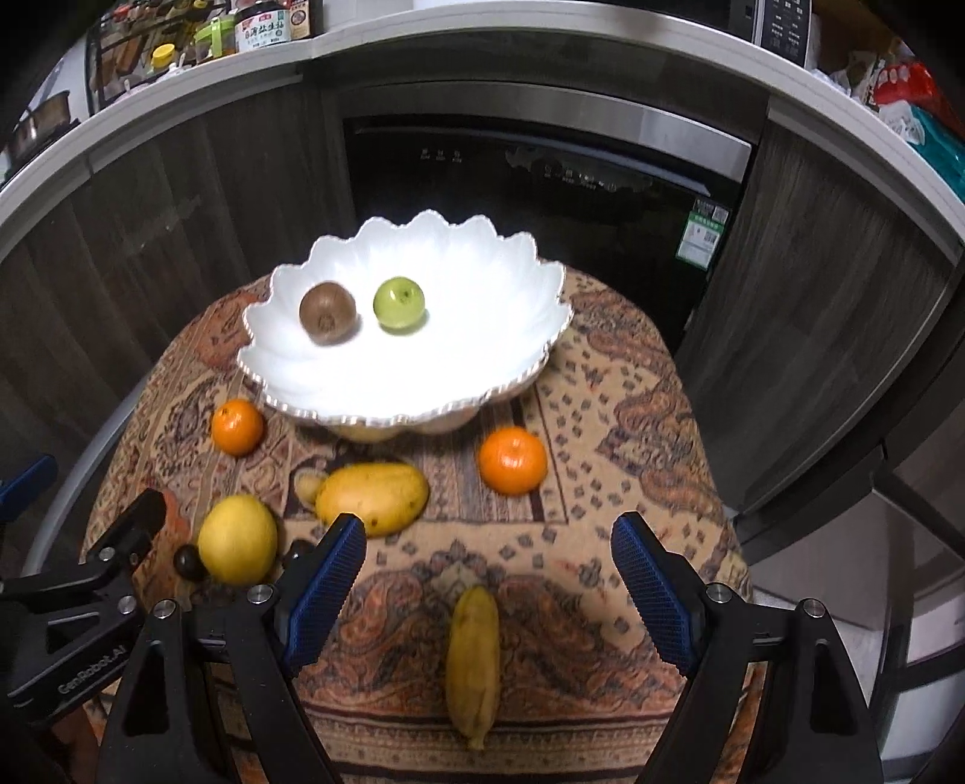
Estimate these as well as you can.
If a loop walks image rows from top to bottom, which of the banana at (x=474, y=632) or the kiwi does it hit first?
the kiwi
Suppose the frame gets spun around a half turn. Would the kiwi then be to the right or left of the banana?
right
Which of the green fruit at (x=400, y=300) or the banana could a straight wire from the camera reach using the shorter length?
the banana
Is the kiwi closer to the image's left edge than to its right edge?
yes
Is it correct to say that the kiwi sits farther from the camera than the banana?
yes
